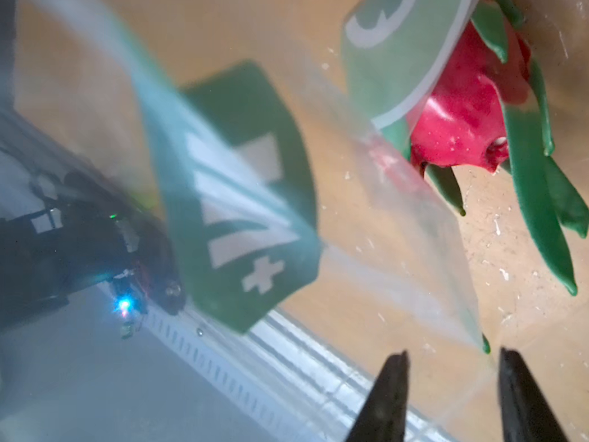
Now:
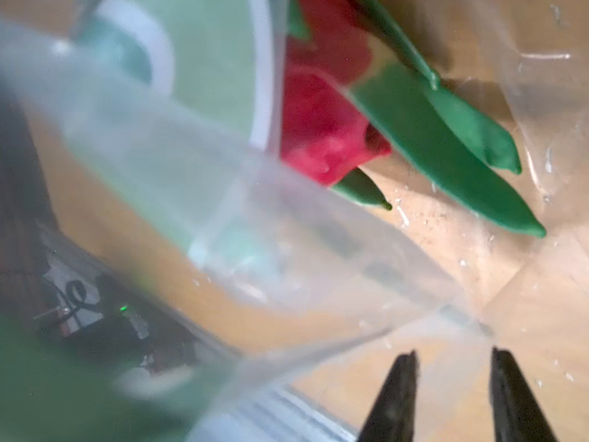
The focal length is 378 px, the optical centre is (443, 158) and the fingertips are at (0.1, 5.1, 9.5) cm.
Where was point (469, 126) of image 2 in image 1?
[559, 191]
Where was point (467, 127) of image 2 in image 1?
[558, 191]
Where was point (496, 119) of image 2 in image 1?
[583, 195]
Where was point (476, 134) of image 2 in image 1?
[562, 198]
